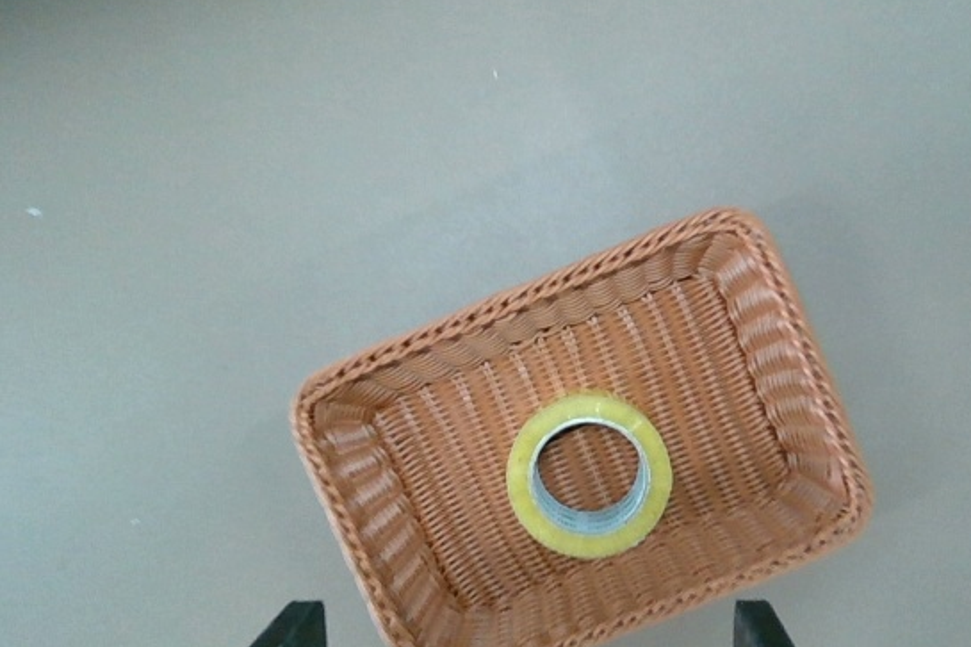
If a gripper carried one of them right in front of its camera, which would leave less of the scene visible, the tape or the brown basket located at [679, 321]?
the brown basket
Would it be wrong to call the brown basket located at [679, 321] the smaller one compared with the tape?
yes
